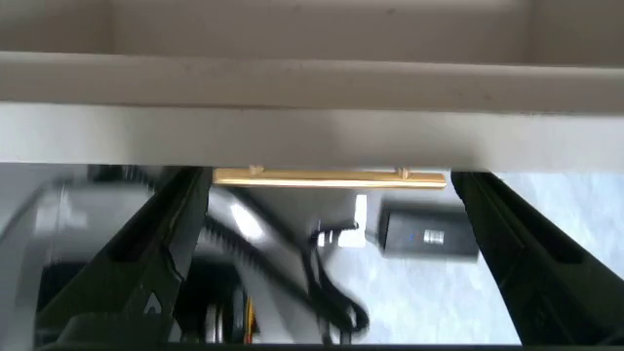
The distance from the camera to the surface at (x=49, y=210) comes out to forty-one centimetres.
The distance between the lens and the surface at (x=433, y=214) is sixty-four centimetres.
The surface at (x=365, y=293) is at a depth of seventy-one centimetres.
